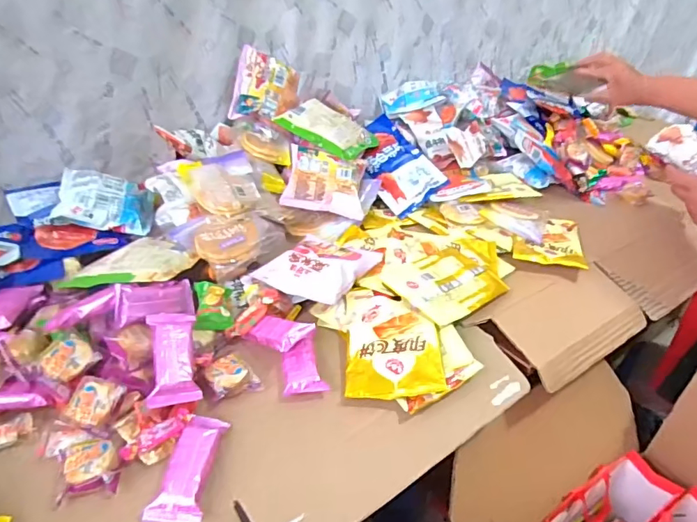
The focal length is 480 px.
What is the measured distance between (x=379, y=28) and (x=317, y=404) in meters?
0.733

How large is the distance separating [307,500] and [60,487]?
207 millimetres

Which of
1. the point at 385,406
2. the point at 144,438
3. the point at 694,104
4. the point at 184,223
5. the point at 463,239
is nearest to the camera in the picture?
the point at 144,438

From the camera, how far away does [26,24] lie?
602 millimetres

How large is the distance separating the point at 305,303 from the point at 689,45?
5.785 feet

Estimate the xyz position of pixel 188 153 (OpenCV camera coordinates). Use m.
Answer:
(-0.236, -0.160, 0.726)

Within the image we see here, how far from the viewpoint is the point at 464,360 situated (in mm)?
527

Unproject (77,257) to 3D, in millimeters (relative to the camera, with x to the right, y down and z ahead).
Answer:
(-345, -4, 629)

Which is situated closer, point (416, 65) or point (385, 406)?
point (385, 406)

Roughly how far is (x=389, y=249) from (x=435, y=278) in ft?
0.270

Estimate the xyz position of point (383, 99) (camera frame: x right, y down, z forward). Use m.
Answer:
(0.072, -0.332, 0.986)

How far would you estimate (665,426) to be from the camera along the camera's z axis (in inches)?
25.86

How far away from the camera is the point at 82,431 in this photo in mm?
433

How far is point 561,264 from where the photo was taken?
67.2 centimetres

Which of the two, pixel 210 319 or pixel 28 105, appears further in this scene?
pixel 28 105

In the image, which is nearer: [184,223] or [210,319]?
[210,319]

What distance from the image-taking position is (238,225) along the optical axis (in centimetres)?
62.9

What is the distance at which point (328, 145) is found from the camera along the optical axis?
742 mm

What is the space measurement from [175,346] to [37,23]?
44.7 centimetres

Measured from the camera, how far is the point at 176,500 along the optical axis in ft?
1.318

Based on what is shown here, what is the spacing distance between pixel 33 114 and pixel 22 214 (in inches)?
5.23

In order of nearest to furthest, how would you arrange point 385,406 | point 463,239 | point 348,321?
1. point 385,406
2. point 348,321
3. point 463,239

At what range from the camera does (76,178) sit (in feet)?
2.274
